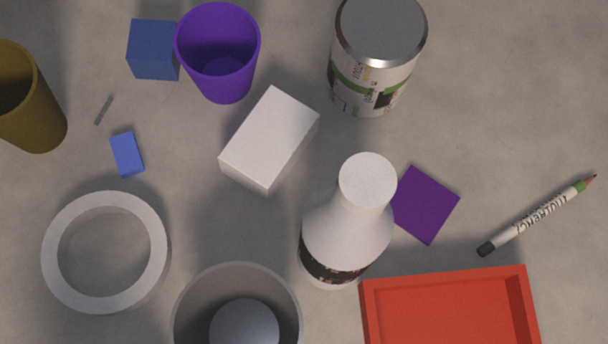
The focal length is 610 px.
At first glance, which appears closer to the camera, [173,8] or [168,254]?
[168,254]

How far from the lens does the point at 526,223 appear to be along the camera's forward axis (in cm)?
53.7

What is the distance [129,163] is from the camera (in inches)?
21.20

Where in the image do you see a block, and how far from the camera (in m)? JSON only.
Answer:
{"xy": [127, 154], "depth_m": 0.541}

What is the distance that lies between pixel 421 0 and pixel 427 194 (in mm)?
203

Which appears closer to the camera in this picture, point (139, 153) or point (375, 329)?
point (375, 329)

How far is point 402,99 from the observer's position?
57.8 centimetres

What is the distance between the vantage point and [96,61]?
57.8 cm

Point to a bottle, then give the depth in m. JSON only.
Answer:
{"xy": [348, 222], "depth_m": 0.343}

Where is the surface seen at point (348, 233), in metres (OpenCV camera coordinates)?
(0.026, 0.037, 0.361)

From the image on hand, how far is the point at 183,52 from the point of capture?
52.0 cm

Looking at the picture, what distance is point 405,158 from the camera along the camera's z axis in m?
0.561

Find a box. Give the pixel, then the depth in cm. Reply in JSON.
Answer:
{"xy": [269, 142], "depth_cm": 51.5}

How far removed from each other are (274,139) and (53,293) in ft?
0.714

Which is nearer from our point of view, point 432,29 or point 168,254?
point 168,254

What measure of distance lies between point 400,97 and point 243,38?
154mm

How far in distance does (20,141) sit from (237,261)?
0.220m

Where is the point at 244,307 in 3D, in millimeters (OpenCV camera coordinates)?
(-49, 114, 512)

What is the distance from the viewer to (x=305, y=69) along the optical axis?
1.916 ft

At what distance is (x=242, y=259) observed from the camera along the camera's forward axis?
0.528 metres
